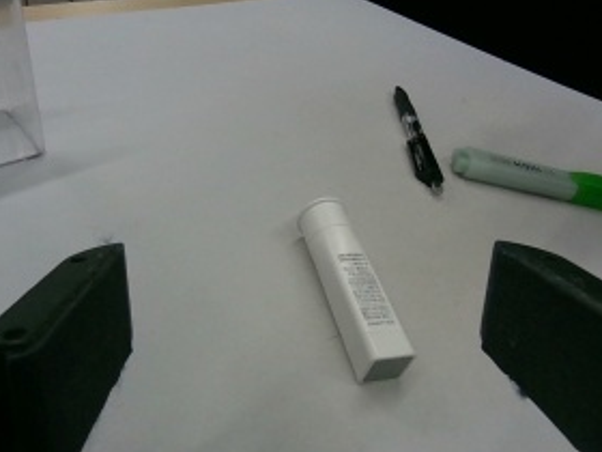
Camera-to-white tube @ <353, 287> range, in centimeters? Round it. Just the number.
20
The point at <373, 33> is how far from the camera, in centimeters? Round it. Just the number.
54
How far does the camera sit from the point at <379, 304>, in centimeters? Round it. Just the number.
19
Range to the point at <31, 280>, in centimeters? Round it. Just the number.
19
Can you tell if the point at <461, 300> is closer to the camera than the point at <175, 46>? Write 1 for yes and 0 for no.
1
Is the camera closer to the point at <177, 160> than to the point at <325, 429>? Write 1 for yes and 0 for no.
0
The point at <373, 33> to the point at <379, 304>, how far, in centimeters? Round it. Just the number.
43
